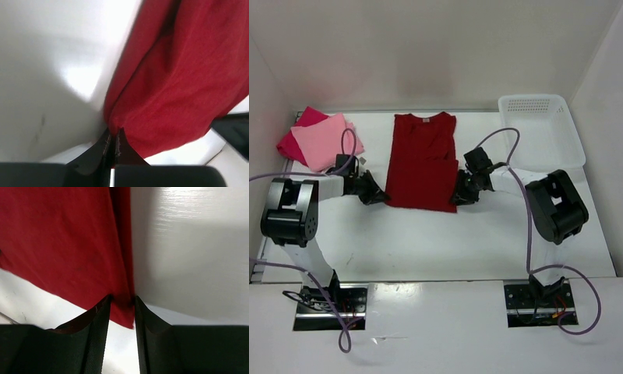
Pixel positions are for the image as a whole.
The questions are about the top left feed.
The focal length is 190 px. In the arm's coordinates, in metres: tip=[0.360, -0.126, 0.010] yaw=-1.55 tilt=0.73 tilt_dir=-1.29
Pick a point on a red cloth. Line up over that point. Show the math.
Red cloth: pixel (185, 78)
Where the gripper would land: (112, 128)
Error right in the picture ≈ 0.075 m
Error up in the picture ≈ 0.021 m
Picture right, in the arm's axes = (cos(yaw), sin(yaw)) = (cos(-1.55), sin(-1.55)) = (0.021, -1.000)
Picture up, in the arm's axes = (-sin(yaw), cos(yaw)) = (1.000, 0.021)
Move = error right × picture right + error up × picture up = 0.075 × (0.021, -1.000) + 0.021 × (1.000, 0.021) = (0.023, -0.075) m
New position = tip + move = (0.360, -0.126) + (0.023, -0.075) = (0.383, -0.201) m
Length of the move = √(0.023² + (-0.075)²) = 0.078 m
Lined up to begin with (within 0.02 m)? 0.078 ≥ 0.02, so no
